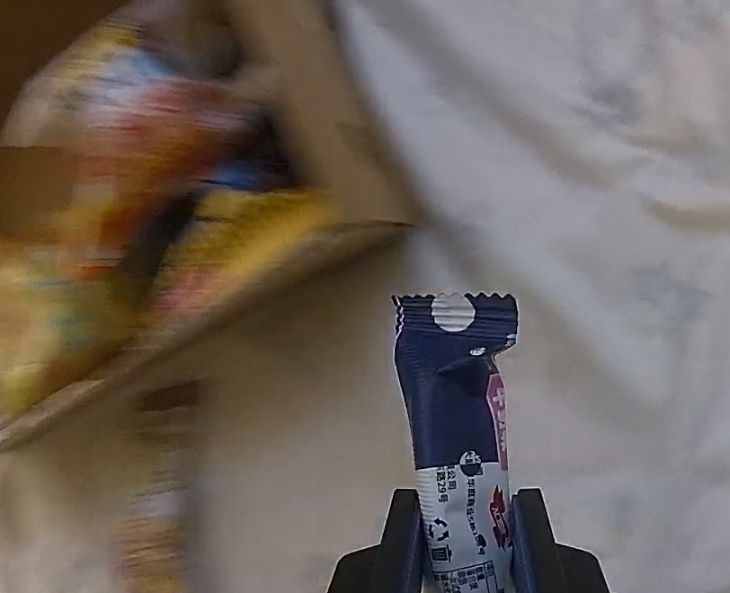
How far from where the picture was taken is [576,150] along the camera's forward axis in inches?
7.32

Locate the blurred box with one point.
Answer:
[302, 66]

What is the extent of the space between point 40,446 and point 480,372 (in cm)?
28.8

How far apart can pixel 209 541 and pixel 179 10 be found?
0.217 metres

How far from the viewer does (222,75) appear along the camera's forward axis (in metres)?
0.217

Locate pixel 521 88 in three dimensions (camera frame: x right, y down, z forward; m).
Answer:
(0.058, -0.084, 0.203)

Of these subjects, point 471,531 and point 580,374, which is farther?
point 580,374

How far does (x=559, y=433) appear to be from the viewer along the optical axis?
15.9 centimetres

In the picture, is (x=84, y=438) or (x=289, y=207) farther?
(x=84, y=438)

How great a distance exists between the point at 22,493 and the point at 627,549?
33.1cm

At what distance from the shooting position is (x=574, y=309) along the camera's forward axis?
169mm

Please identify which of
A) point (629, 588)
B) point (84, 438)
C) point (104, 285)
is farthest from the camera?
point (84, 438)

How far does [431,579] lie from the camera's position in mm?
100

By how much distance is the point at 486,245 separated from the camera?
7.42 inches

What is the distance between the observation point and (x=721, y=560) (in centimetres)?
12.5

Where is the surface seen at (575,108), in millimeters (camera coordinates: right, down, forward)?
(76, -73, 189)

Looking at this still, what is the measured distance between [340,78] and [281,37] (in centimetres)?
5.9

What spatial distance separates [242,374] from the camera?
0.752ft
